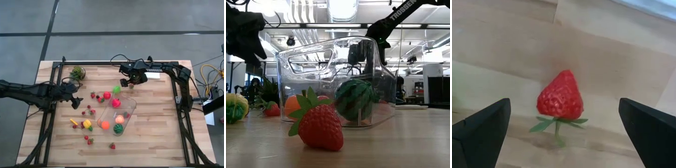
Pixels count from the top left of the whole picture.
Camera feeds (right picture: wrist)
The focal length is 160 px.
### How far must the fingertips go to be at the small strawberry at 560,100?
~0.011 m.

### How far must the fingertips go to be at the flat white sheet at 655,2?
~0.084 m.

